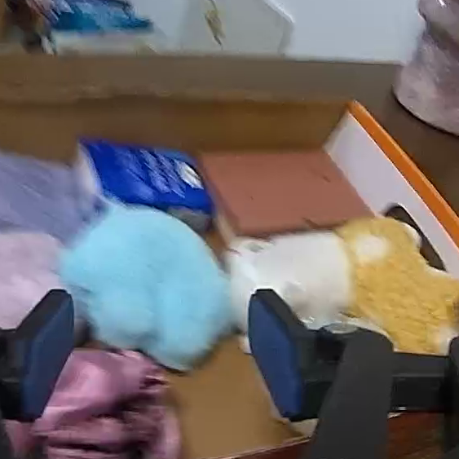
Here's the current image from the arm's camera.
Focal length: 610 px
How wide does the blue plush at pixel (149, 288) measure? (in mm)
82 mm
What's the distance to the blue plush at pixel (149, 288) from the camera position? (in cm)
27.7 cm
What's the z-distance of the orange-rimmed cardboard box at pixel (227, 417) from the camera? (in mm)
264 mm
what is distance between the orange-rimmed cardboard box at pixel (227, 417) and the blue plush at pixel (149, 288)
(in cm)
7.2 cm
